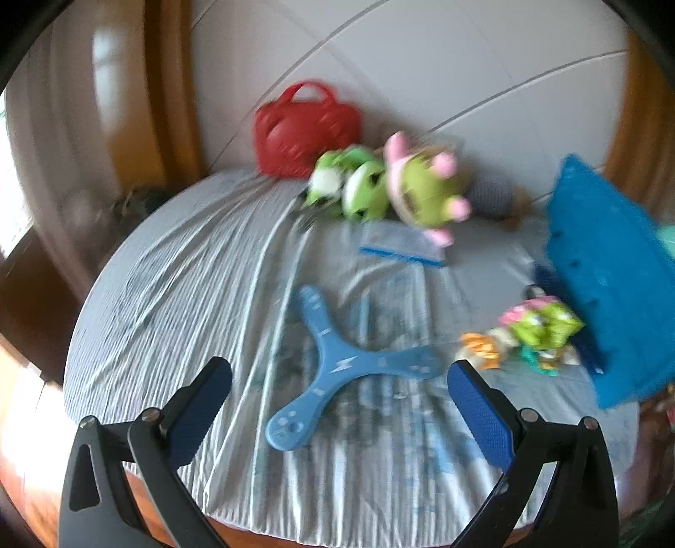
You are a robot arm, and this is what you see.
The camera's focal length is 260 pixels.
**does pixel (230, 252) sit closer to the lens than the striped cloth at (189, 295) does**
no

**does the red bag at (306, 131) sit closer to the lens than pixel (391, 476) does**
no

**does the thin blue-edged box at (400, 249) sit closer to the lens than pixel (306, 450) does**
no

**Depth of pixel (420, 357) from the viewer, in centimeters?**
35.8 centimeters

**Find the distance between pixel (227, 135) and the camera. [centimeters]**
68.0 centimeters

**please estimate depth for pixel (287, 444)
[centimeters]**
25.0 centimeters

